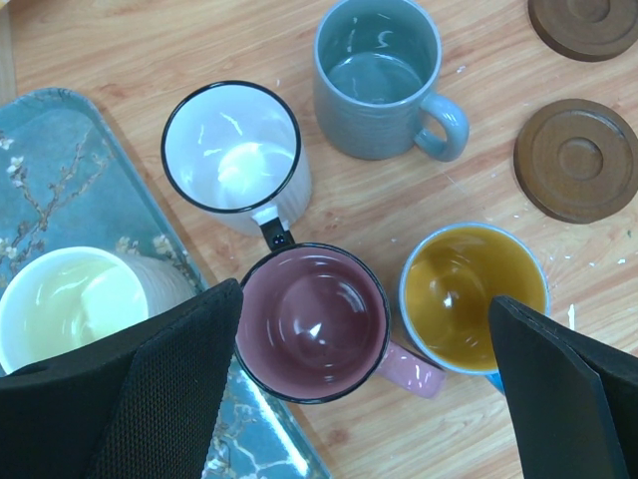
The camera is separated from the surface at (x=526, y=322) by 4.3 in.
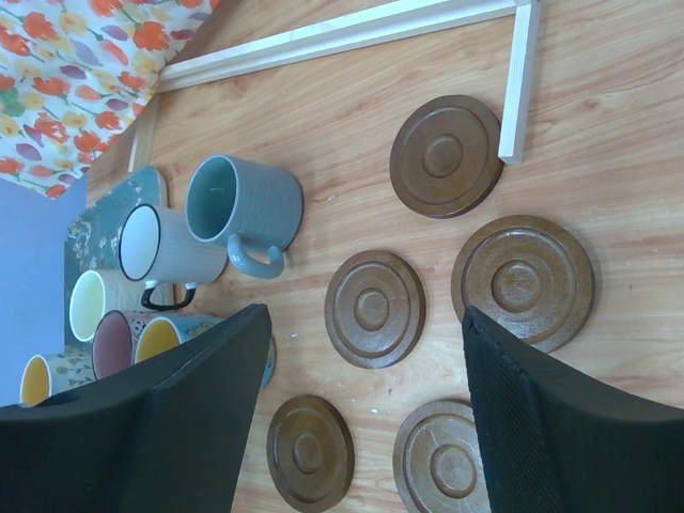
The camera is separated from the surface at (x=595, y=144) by 12.8 in.
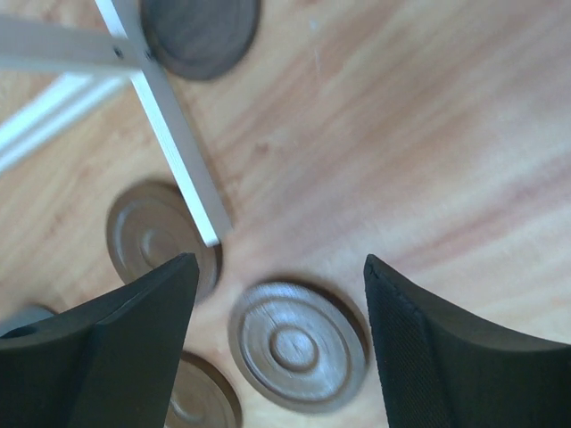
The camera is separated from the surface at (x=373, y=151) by 9.2 in.
